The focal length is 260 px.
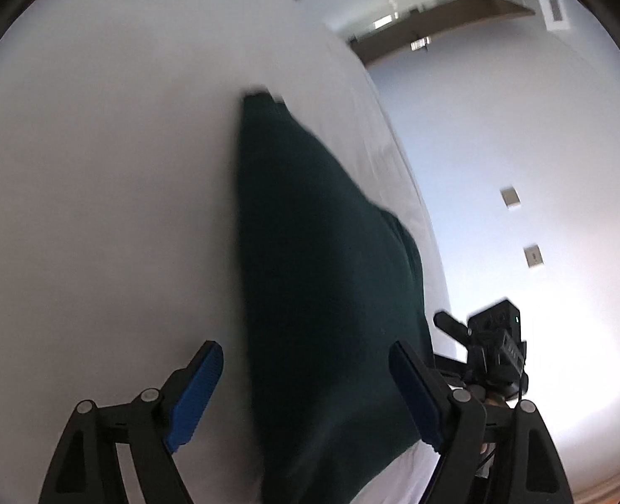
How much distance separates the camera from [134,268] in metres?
0.114

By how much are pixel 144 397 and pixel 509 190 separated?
1.509 m

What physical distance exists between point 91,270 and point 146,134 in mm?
98

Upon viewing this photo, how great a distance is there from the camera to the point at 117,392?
8.4cm

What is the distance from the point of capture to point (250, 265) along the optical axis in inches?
6.07

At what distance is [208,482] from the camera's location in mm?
90

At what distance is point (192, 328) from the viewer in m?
0.129

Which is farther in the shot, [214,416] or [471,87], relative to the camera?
[471,87]

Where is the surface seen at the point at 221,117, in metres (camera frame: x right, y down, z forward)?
(-0.075, -0.117, 0.193)

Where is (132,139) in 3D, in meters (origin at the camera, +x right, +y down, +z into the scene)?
(-0.113, -0.076, 0.128)

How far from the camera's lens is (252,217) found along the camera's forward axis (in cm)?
16.2

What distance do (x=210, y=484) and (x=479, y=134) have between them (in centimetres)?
169.0

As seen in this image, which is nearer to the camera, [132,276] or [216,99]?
[132,276]

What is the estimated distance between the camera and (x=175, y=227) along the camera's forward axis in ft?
0.460

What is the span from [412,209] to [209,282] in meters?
0.489

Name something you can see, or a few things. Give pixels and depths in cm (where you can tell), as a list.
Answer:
- dark green knitted garment (326, 301)
- white bed (96, 192): 10.4 cm

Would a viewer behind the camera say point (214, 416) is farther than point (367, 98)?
No

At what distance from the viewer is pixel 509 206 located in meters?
1.030
